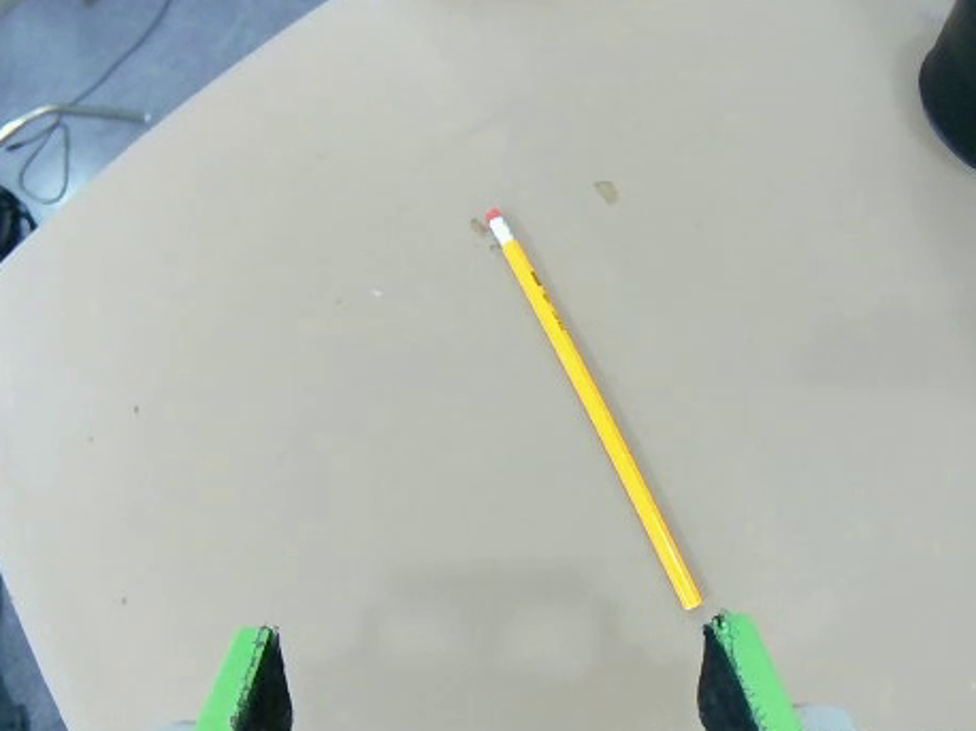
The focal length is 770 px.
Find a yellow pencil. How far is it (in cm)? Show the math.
Position in the image: (514, 250)
Edges: (495, 212), (695, 605)
Size in pixels = sqrt((695 - 495)^2 + (605 - 212)^2) = 441 px
Physical size ≈ 18.3 cm
Depth = focal length * physical size / size in pixels = 770 * 18.3 / 441 = 32.0 cm
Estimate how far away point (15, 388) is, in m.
0.387
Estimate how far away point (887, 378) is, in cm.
28.5
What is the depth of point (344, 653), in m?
0.322
